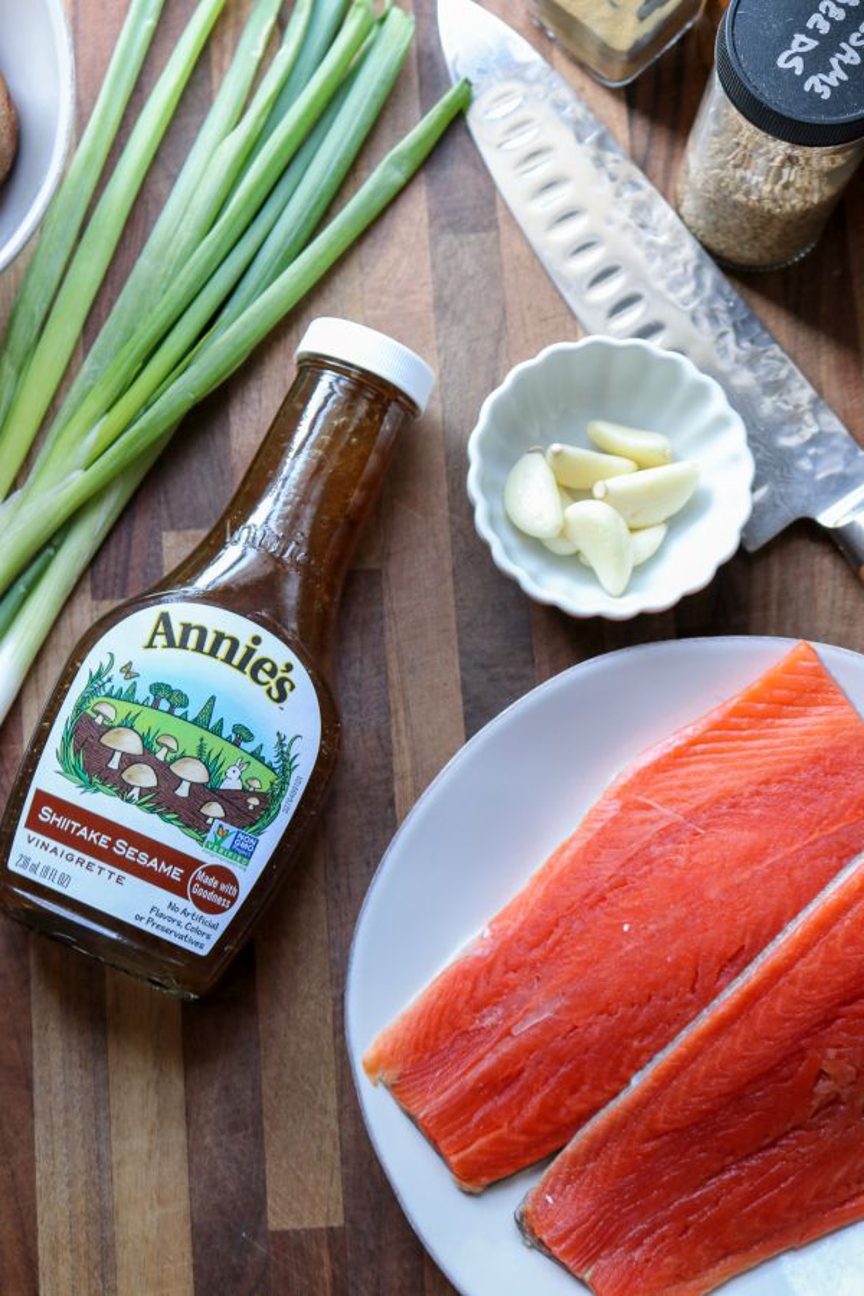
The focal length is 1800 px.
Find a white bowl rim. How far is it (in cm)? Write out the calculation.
Position in the image: (609, 604)
Endpoints: (601, 333), (606, 618)
Span in the image = sqrt((606 - 601)**2 + (618 - 333)**2) = 285 px
True span ~ 7.7 cm
Depth = focal length * true span / span in the image = 1800 * 7.7 / 285 = 48.6 cm
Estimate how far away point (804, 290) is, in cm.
52.2
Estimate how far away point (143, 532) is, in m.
0.52
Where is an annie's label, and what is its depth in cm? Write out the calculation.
Position in the image: (170, 771)
Endpoints: (104, 912), (245, 618)
Span in the image = sqrt((245 - 104)**2 + (912 - 618)**2) = 326 px
True span ~ 8.6 cm
Depth = focal length * true span / span in the image = 1800 * 8.6 / 326 = 47.5 cm
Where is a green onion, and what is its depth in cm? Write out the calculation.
Position in the image: (280, 231)
Endpoints: (38, 486), (409, 19)
Span in the image = sqrt((409 - 38)**2 + (486 - 19)**2) = 596 px
True span ~ 17.0 cm
Depth = focal length * true span / span in the image = 1800 * 17.0 / 596 = 51.3 cm
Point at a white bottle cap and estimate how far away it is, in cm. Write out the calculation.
Position in the image: (370, 356)
Endpoints: (308, 327), (434, 385)
Span in the image = sqrt((434 - 308)**2 + (385 - 327)**2) = 139 px
True span ~ 3.7 cm
Depth = focal length * true span / span in the image = 1800 * 3.7 / 139 = 47.9 cm
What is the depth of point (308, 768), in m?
0.48
